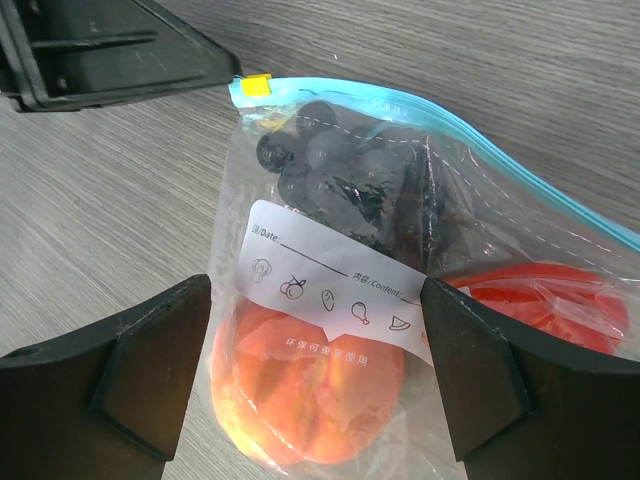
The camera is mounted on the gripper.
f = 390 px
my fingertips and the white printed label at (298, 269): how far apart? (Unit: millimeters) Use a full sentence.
Measured at the fingertips, my distance to the white printed label at (298, 269) is 17 millimeters.
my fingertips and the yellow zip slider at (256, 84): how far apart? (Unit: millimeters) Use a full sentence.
Measured at the fingertips, my distance to the yellow zip slider at (256, 84) is 101 millimeters.
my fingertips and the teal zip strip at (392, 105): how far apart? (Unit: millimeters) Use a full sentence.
Measured at the fingertips, my distance to the teal zip strip at (392, 105) is 79 millimeters.
